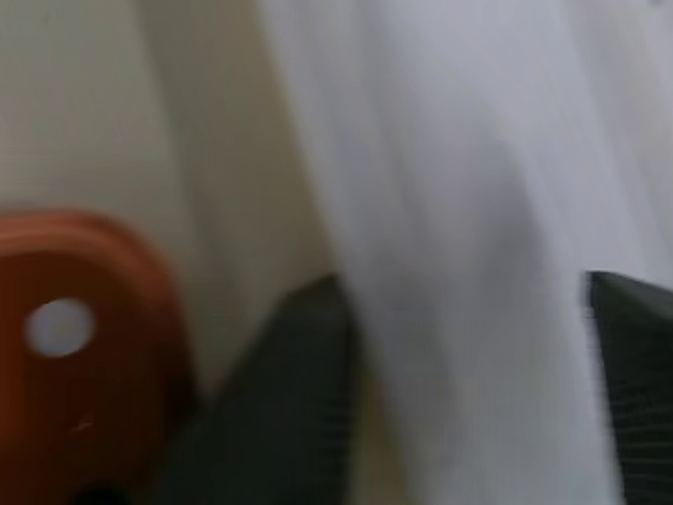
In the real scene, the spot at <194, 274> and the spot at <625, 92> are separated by 9 centimeters, point to point.
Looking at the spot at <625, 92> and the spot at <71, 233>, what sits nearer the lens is the spot at <71, 233>.
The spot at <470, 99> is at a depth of 12 centimeters.
